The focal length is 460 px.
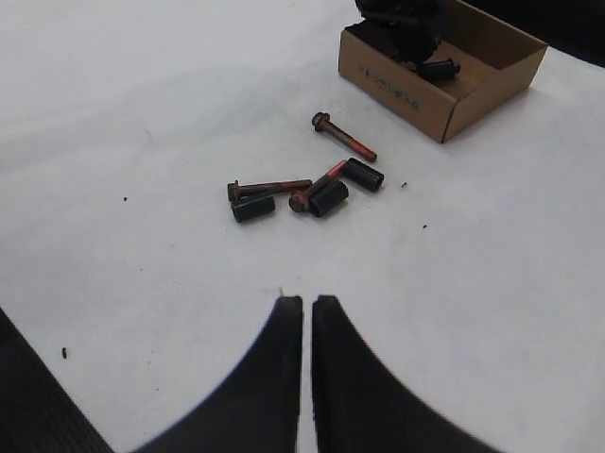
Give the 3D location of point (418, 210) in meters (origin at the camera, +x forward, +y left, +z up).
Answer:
(0.393, -0.094, -0.004)

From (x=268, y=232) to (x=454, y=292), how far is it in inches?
5.87

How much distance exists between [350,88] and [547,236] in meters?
0.24

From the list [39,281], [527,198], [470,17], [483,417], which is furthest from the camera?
[470,17]

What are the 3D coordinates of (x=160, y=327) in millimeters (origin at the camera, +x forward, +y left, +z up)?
(319, 101, -84)

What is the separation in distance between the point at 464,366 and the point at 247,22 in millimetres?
467

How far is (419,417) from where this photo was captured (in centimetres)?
7.3

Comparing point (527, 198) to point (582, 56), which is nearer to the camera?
point (527, 198)

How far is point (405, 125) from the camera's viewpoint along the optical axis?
18.16 inches

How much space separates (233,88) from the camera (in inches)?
19.46

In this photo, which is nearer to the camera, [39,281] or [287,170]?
[39,281]

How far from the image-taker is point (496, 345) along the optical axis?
31.9 centimetres

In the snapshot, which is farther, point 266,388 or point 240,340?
point 240,340

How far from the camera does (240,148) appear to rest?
0.43m

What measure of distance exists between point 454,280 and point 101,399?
254 millimetres

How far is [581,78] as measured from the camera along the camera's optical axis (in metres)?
0.52

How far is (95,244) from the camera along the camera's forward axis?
363 millimetres

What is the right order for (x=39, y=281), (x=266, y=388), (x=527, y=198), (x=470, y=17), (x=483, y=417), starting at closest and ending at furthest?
(x=266, y=388) < (x=483, y=417) < (x=39, y=281) < (x=527, y=198) < (x=470, y=17)

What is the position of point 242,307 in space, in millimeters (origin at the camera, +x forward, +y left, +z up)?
(330, 47, -73)

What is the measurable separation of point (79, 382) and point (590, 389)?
1.074ft

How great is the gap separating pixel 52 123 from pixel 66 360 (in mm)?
252

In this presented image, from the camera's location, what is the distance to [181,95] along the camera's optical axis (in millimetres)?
484

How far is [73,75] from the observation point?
50.1cm
